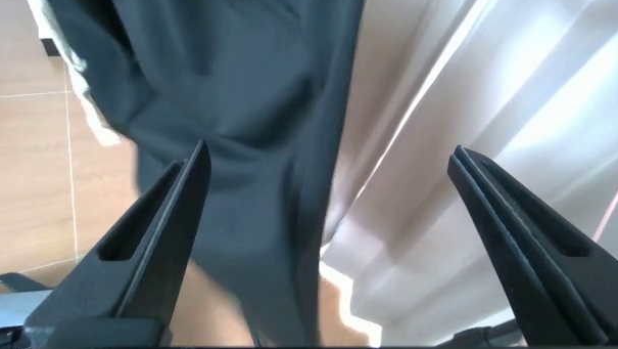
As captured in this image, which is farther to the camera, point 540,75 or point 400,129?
point 400,129

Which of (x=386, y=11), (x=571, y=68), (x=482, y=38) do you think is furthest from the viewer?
(x=386, y=11)

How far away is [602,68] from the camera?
0.410m

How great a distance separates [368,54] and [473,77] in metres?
0.307

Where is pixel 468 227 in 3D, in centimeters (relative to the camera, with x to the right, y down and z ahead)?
(32.9, 10.9, 68.0)

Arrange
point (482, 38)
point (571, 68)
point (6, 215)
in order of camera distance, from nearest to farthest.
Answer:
point (571, 68)
point (482, 38)
point (6, 215)

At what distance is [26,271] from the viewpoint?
1023 millimetres

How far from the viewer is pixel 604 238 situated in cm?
45.3

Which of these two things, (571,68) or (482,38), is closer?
(571,68)

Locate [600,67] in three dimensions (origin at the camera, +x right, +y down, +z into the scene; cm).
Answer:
(36.7, -13.5, 41.0)

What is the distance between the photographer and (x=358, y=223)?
100.5cm

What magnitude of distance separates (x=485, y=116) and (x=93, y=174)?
1.357m

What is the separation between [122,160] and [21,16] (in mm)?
1129

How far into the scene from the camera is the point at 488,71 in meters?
0.566

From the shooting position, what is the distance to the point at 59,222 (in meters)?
1.133

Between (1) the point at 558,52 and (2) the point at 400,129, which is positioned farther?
(2) the point at 400,129

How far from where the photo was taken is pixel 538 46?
506 mm

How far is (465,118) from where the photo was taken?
25.14 inches

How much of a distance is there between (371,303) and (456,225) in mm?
492

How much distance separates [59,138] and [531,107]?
1.597 meters

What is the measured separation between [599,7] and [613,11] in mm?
28

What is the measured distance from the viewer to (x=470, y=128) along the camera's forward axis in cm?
64.6

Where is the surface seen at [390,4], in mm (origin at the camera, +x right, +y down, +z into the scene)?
(181, -377, 722)
